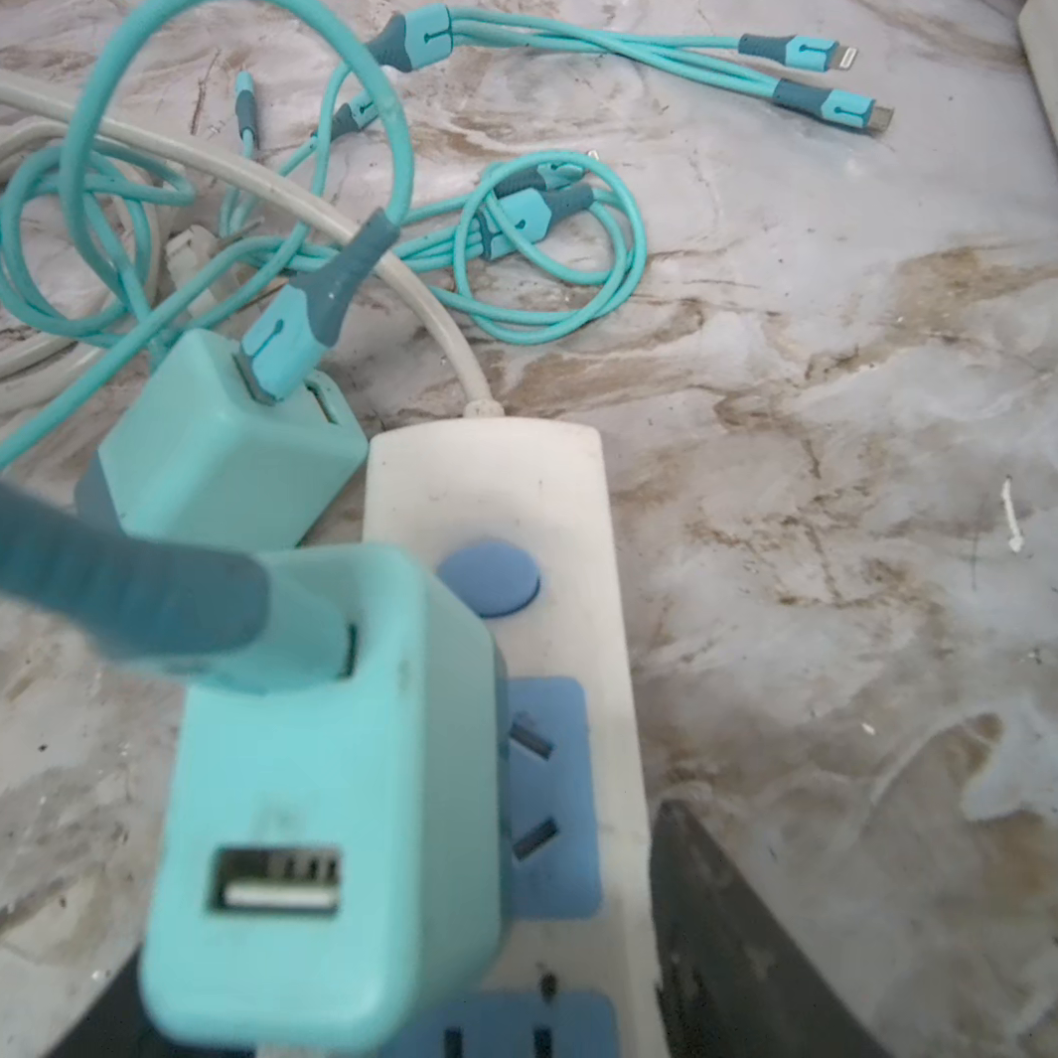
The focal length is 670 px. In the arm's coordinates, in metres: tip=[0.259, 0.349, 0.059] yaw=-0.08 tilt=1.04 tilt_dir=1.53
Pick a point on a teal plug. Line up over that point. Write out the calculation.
Teal plug: at (344, 846)
Going straight down, the gripper lands at: (469, 839)
Error right in the image ≈ -0.008 m
Error up in the image ≈ -0.005 m
Image right, in the arm's axes = (cos(yaw), sin(yaw)) = (cos(-0.08), sin(-0.08)) = (0.997, -0.080)
Image up, in the arm's axes = (-sin(yaw), cos(yaw)) = (0.080, 0.997)
Move = error right × image right + error up × image up = -0.008 × (0.997, -0.080) + (-0.005) × (0.080, 0.997) = (-0.008, -0.004) m
Target = tip + move = (0.259, 0.349) + (-0.008, -0.004) = (0.251, 0.345) m
Length of the move = √((-0.008)² + (-0.004)²) = 0.009 m
Lined up to begin with (within 0.02 m)? 0.009 < 0.02, so yes
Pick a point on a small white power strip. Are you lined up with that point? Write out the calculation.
Small white power strip: at (496, 485)
Going straight down, the gripper lands at: (469, 839)
Error right in the image ≈ 0.005 m
Error up in the image ≈ 0.061 m
Image right, in the arm's axes = (cos(yaw), sin(yaw)) = (cos(-0.08), sin(-0.08)) = (0.997, -0.080)
Image up, in the arm's axes = (-sin(yaw), cos(yaw)) = (0.080, 0.997)
Move = error right × image right + error up × image up = 0.005 × (0.997, -0.080) + 0.061 × (0.080, 0.997) = (0.010, 0.060) m
Target = tip + move = (0.259, 0.349) + (0.010, 0.060) = (0.269, 0.409) m
Length of the move = √(0.010² + 0.060²) = 0.061 m
Lined up (within 0.02 m)? 0.061 ≥ 0.02, so no
